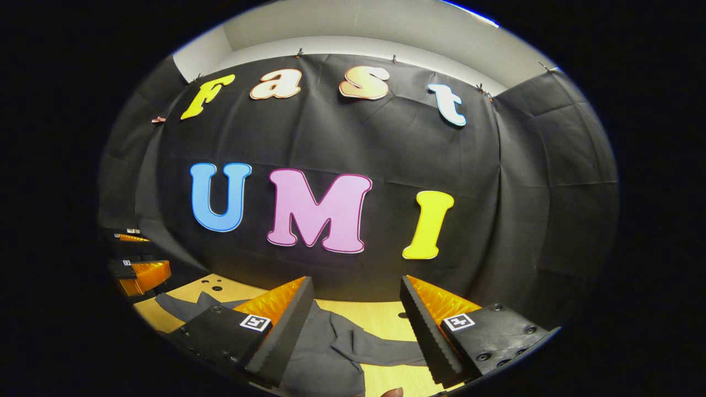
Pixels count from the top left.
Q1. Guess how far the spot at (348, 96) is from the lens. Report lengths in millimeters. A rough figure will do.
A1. 601

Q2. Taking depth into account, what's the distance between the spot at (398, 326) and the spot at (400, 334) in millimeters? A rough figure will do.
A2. 51

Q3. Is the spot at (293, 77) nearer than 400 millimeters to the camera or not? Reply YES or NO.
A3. NO

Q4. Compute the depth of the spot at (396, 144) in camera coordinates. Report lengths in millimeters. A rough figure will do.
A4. 616

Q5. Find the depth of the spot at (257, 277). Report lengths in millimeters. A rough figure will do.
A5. 620

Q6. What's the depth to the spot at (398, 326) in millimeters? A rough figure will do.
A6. 492

